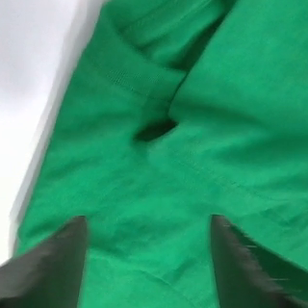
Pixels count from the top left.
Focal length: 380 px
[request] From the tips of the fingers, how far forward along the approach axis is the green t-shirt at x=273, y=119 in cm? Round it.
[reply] Approximately 9cm.
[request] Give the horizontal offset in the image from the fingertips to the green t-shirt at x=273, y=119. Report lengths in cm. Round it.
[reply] It's 8cm to the right.
